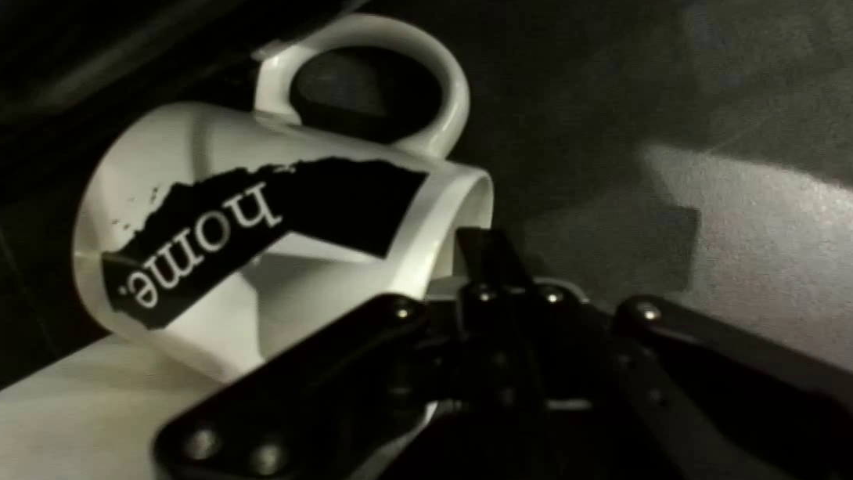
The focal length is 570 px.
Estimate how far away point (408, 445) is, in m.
0.09
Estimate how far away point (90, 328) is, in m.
0.31
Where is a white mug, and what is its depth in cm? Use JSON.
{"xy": [257, 220], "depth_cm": 15.4}
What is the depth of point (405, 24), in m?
0.19
